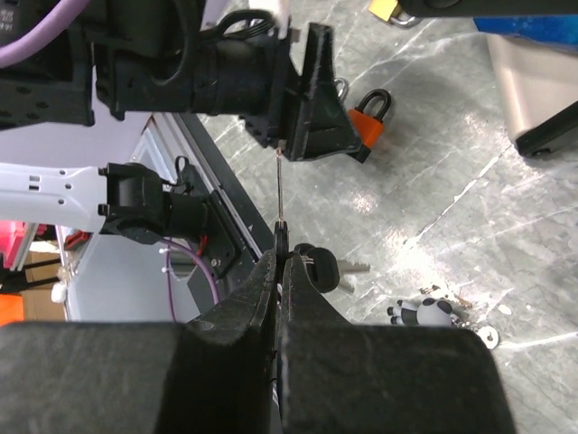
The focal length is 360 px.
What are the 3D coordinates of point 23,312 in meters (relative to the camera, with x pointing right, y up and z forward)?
(-1.480, -0.530, 1.914)

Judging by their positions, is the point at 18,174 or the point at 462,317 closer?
the point at 462,317

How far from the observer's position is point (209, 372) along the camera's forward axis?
0.142ft

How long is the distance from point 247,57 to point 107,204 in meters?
0.245

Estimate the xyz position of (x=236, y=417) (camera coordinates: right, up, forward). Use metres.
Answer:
(-0.010, -0.035, 0.061)

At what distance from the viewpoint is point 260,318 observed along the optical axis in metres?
0.080

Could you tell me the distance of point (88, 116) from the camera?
0.224 meters

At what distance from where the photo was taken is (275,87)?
0.845ft

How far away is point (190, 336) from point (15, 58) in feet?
0.714

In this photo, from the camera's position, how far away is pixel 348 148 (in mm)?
324

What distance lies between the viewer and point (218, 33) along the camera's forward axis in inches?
9.45

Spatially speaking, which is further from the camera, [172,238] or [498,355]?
[172,238]

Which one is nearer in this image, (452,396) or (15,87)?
(452,396)

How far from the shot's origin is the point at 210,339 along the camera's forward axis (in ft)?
0.135

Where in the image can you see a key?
(281, 193)

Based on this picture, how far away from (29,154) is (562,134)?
0.750 m

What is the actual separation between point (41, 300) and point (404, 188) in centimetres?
231.0

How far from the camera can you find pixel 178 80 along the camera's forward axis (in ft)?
0.755
